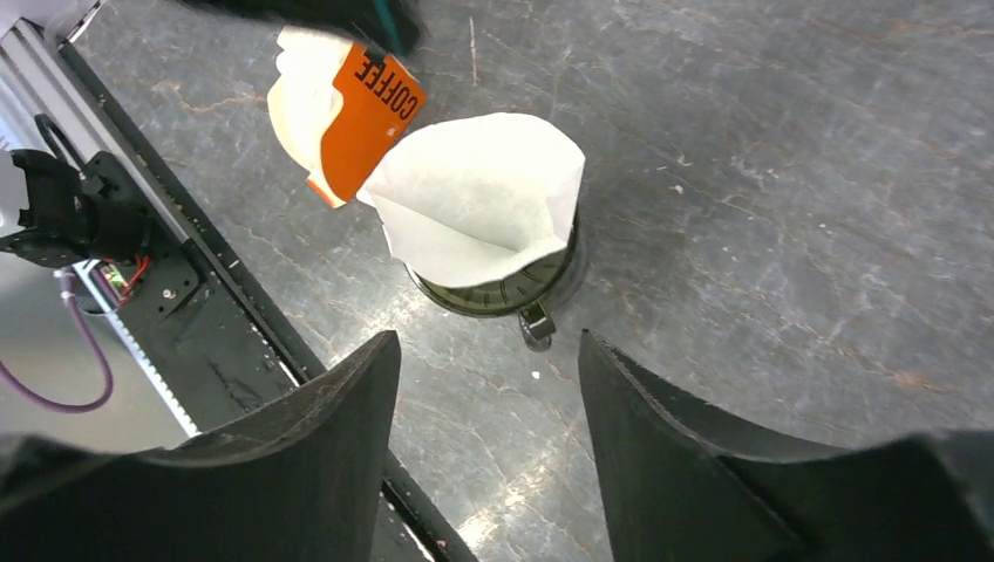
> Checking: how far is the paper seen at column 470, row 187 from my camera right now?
It's roughly 0.266 meters from the lens.
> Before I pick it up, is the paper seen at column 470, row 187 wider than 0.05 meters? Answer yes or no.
Yes
